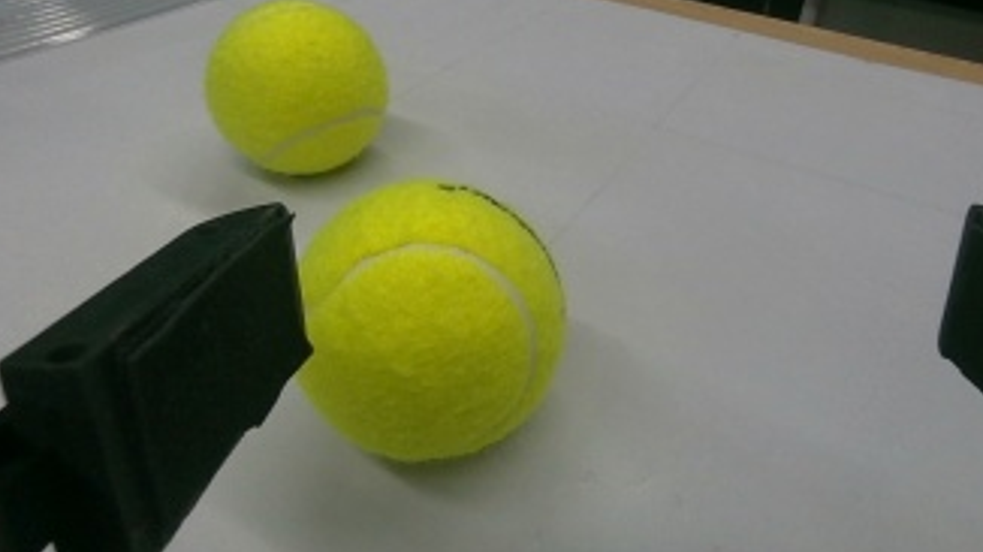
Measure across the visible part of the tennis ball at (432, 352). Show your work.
Actual size: about 6.0 cm
Endpoints: (432, 182), (432, 456)
Apparent size = 456 - 182 = 274 px
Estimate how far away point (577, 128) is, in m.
0.306
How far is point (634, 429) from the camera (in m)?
0.177
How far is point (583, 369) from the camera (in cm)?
19.2
